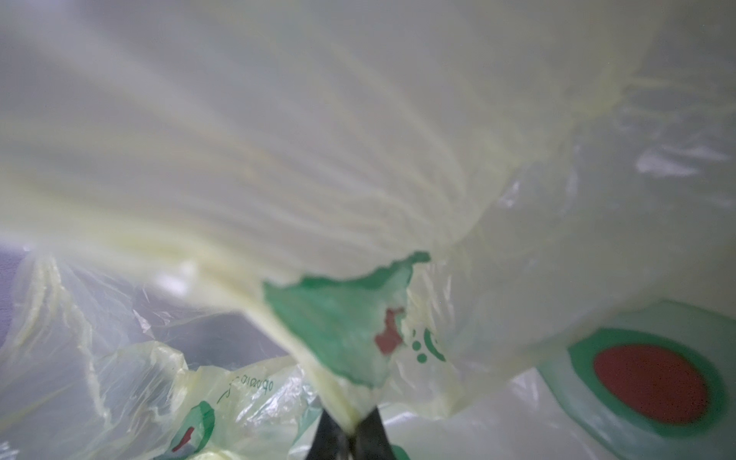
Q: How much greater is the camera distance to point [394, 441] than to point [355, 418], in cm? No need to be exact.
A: 11 centimeters
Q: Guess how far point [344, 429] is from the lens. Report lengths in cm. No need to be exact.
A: 7 centimeters
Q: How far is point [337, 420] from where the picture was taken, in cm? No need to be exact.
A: 7 centimeters
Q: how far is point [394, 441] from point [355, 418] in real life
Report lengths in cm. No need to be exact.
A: 14 centimeters
